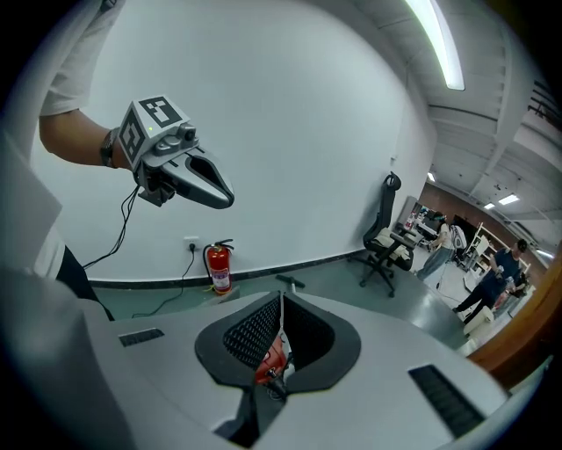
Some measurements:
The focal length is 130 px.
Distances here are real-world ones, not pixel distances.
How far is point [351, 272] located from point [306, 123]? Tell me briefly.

Around 151.7 cm, point to point.

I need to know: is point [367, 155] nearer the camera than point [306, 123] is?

No

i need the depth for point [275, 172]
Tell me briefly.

About 73.0 cm from the camera.

